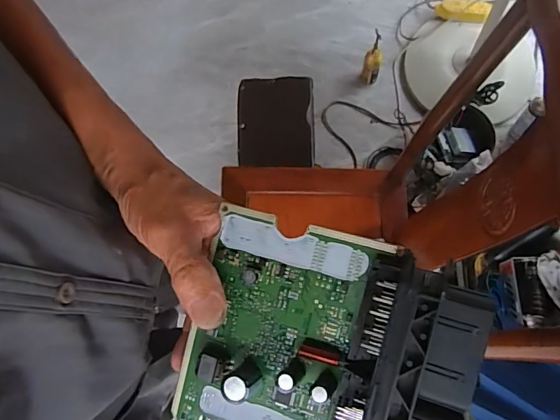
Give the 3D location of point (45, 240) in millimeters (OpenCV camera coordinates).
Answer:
(-132, 19, 258)

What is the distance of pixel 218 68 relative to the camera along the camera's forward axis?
5.028ft

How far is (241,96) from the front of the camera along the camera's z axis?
1.243 metres

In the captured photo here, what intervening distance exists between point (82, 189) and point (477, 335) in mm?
252

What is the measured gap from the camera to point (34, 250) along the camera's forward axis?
251 mm

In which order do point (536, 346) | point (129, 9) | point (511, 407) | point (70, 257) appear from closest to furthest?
point (70, 257) → point (536, 346) → point (511, 407) → point (129, 9)

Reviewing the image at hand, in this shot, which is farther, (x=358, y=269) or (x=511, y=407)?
(x=511, y=407)

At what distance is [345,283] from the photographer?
0.252 metres

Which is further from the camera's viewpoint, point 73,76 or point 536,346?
point 536,346

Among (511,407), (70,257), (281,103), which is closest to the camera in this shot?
(70,257)

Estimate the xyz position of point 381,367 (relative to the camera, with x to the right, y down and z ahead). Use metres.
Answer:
(0.053, 0.082, 0.218)

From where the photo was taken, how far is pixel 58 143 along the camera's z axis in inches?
11.36

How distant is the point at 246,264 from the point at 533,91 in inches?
58.14

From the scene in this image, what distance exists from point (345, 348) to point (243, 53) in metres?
1.469

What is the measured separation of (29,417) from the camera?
0.866 ft

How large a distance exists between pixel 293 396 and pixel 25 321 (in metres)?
0.156

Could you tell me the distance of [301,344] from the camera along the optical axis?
0.257 m

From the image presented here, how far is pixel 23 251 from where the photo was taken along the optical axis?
24.5 cm

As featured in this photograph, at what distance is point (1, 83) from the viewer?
24.7cm

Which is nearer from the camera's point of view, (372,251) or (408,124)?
(372,251)

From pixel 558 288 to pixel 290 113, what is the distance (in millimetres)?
791

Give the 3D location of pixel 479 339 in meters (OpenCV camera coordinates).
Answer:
(0.096, 0.062, 0.200)

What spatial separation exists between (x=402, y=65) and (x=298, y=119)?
52.8cm
